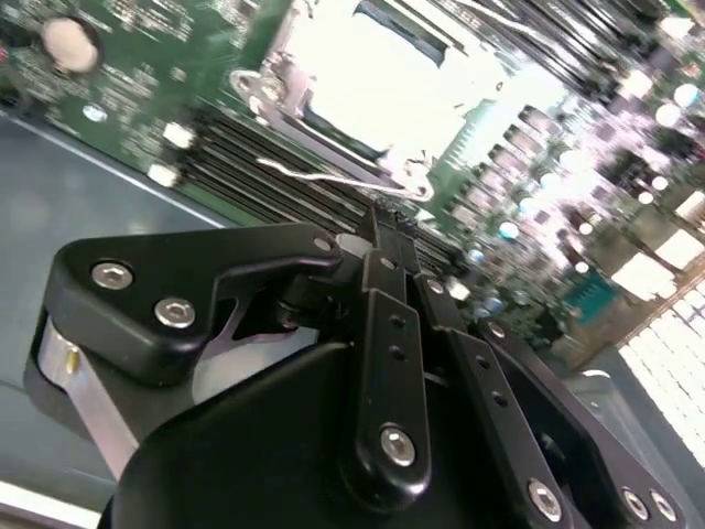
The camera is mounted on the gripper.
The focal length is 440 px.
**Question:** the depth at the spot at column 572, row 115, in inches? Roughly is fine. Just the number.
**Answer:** 7

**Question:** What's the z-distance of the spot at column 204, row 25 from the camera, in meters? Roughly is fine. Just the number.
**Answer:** 0.18

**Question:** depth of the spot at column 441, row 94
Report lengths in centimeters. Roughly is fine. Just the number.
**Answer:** 18

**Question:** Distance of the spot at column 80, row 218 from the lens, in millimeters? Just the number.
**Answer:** 215

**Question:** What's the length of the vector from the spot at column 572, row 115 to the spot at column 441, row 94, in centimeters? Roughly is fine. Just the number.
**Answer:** 6

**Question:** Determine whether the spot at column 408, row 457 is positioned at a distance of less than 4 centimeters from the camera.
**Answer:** no

